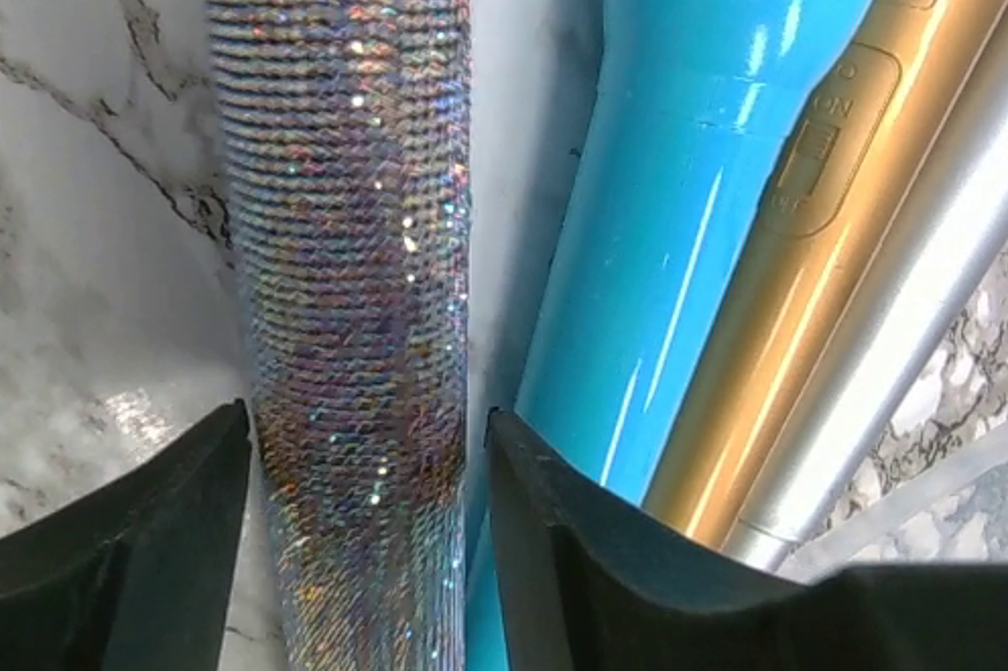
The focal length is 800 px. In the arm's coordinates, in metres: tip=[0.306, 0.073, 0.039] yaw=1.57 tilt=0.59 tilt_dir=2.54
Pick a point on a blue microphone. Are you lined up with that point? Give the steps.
Blue microphone: at (704, 175)
Where the gripper would land: (367, 427)
Error right in the picture ≈ 0.057 m
Error up in the picture ≈ 0.046 m
Picture right, in the arm's axes = (cos(yaw), sin(yaw)) = (cos(1.57), sin(1.57)) = (0.001, 1.000)
Picture up, in the arm's axes = (-sin(yaw), cos(yaw)) = (-1.000, 0.001)
Move = error right × picture right + error up × picture up = 0.057 × (0.001, 1.000) + 0.046 × (-1.000, 0.001) = (-0.046, 0.057) m
Goal = tip + move = (0.306, 0.073) + (-0.046, 0.057) = (0.260, 0.130) m
Distance to move = √((-0.046)² + 0.057²) = 0.073 m
Lined up (within 0.02 m)? 0.073 ≥ 0.02, so no
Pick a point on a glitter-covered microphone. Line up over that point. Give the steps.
Glitter-covered microphone: at (346, 338)
Where the gripper would land: (367, 427)
Error right in the picture ≈ -0.007 m
Error up in the picture ≈ 0.025 m
Picture right, in the arm's axes = (cos(yaw), sin(yaw)) = (cos(1.57), sin(1.57)) = (0.001, 1.000)
Picture up, in the arm's axes = (-sin(yaw), cos(yaw)) = (-1.000, 0.001)
Move = error right × picture right + error up × picture up = -0.007 × (0.001, 1.000) + 0.025 × (-1.000, 0.001) = (-0.025, -0.007) m
Goal = tip + move = (0.306, 0.073) + (-0.025, -0.007) = (0.281, 0.066) m
Distance to move = √((-0.025)² + (-0.007)²) = 0.026 m
Already lined up (within 0.02 m)? 0.026 ≥ 0.02, so no
